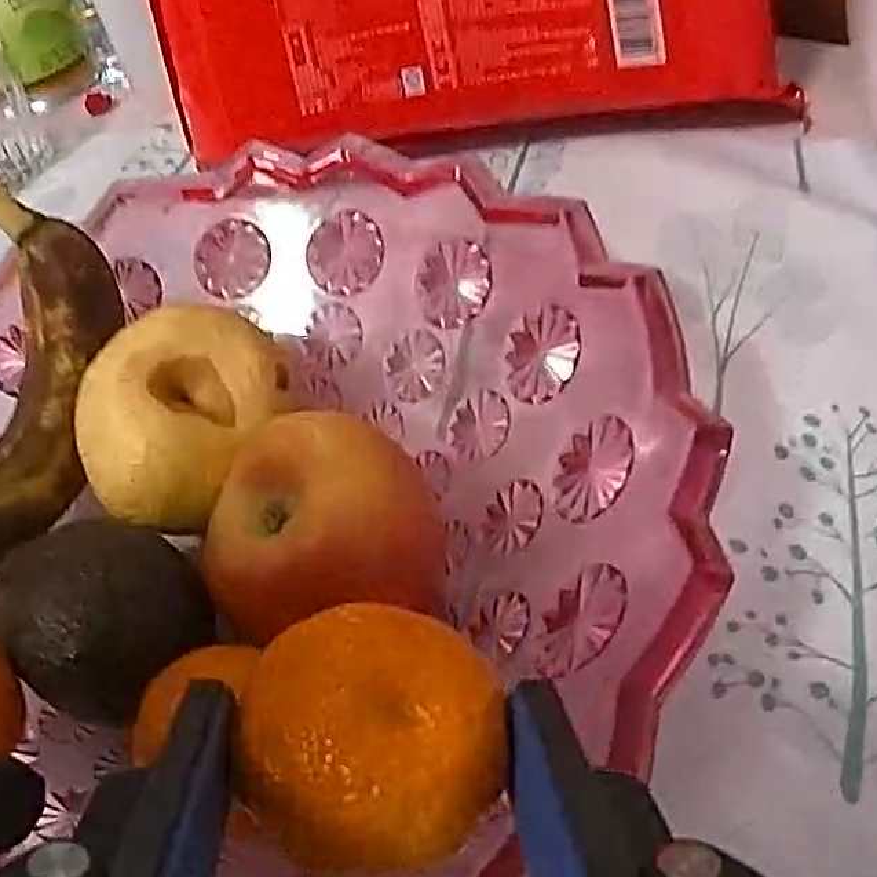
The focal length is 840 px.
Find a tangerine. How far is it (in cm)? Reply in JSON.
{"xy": [375, 733], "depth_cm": 10.7}
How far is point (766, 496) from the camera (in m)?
0.241
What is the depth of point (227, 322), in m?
0.248
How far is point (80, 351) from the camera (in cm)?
26.4
